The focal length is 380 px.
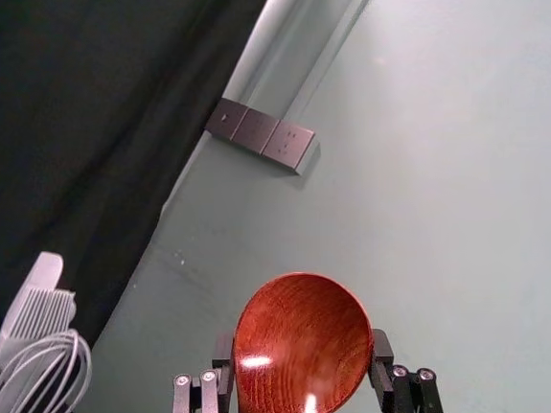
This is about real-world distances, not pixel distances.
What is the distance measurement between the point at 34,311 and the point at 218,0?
773mm

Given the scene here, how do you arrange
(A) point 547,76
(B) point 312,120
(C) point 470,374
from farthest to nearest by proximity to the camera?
1. (B) point 312,120
2. (A) point 547,76
3. (C) point 470,374

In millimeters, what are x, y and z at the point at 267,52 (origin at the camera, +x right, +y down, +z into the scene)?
(-18, -364, 887)

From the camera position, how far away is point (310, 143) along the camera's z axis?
2.486 feet

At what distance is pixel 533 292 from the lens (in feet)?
1.896

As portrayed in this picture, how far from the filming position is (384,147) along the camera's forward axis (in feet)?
2.386

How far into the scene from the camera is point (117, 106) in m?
0.773

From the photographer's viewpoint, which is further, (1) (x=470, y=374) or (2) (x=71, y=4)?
(2) (x=71, y=4)

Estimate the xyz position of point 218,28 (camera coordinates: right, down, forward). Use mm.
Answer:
(-128, -396, 833)

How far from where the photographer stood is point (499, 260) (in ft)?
1.988

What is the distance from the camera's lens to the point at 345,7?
0.834m

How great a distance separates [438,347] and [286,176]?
421 millimetres

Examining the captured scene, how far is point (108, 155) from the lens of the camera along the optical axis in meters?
0.796

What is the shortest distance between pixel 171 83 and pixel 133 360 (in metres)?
0.616

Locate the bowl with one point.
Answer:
(299, 349)

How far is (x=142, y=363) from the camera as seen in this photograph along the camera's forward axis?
2.686 ft

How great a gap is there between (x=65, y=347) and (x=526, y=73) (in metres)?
0.776

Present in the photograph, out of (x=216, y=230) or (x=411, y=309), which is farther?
(x=216, y=230)
